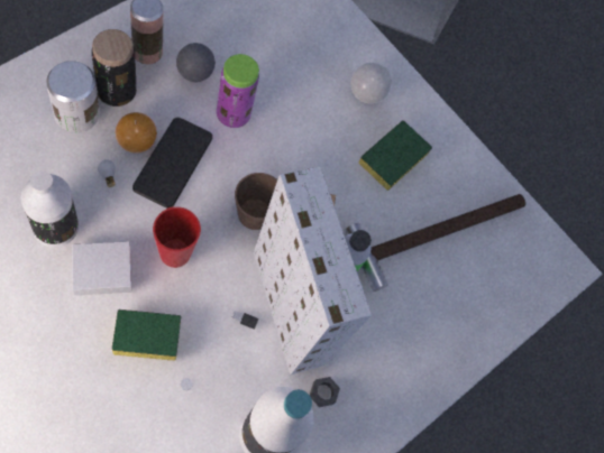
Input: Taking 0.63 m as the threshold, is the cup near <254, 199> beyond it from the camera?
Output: Yes
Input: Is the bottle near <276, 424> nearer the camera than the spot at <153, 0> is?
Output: Yes
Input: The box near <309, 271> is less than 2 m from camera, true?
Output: Yes
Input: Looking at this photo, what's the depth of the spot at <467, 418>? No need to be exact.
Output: Roughly 2.2 m
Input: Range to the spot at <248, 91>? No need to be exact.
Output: Roughly 1.2 m
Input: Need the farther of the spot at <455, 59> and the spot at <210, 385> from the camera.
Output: The spot at <455, 59>
